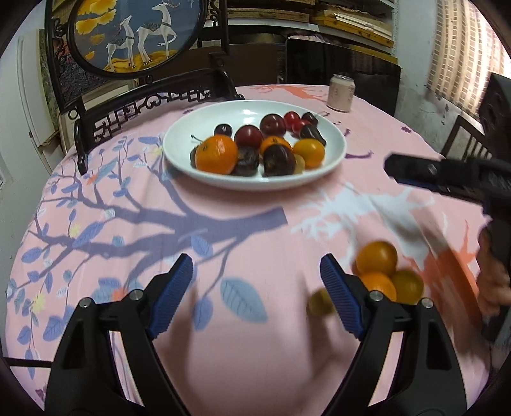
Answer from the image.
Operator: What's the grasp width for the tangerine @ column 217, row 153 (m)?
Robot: 0.041 m
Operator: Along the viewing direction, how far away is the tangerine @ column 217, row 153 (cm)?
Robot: 17.9 cm
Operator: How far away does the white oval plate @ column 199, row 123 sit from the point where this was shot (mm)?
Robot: 304 mm
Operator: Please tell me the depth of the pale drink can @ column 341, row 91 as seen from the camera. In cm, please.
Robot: 38.3 cm
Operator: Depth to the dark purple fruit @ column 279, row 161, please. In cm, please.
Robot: 19.1 cm
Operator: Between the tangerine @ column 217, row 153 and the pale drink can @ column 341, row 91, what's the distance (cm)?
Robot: 38.6 cm
